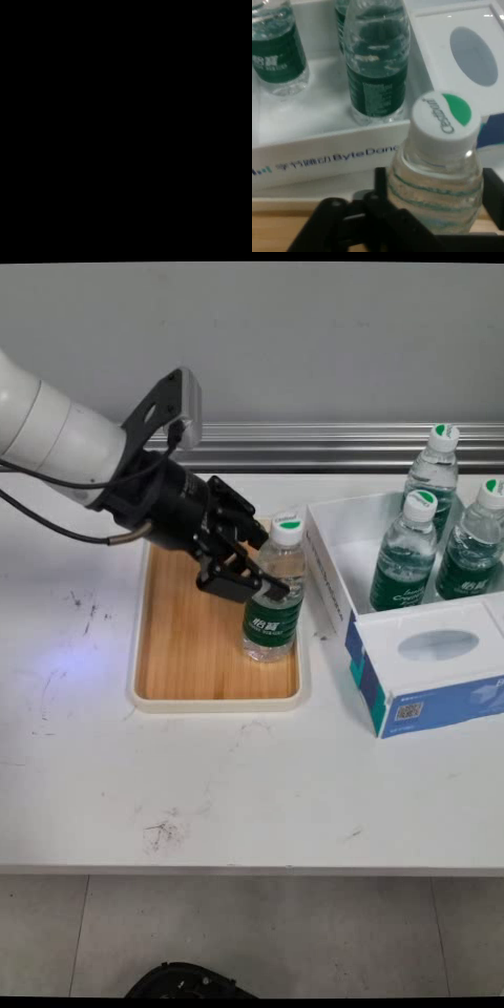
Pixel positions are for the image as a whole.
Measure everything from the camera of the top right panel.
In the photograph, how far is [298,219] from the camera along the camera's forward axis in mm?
310

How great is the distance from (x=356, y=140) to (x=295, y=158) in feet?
0.19

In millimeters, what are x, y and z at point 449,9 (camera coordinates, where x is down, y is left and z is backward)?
(-137, -84, -376)

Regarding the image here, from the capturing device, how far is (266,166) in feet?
0.98

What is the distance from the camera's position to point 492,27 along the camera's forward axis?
35.7 cm

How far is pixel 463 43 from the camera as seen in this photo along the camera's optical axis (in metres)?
0.35

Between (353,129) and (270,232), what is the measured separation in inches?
5.03

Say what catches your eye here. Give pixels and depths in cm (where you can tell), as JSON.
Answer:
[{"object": "white box", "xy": [317, 157], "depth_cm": 30.2}, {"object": "water bottle", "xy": [438, 178]}]

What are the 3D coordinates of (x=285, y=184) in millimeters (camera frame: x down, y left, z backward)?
(60, 95, -330)

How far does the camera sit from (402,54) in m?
0.28

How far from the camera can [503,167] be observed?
33.6 cm

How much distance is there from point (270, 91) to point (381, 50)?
18.2cm

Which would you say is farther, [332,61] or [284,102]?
[332,61]

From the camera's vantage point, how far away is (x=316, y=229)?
109mm

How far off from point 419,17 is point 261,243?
0.963ft

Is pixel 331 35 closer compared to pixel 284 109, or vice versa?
pixel 284 109

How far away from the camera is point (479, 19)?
366 millimetres

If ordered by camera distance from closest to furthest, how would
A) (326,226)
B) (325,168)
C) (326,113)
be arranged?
(326,226)
(325,168)
(326,113)
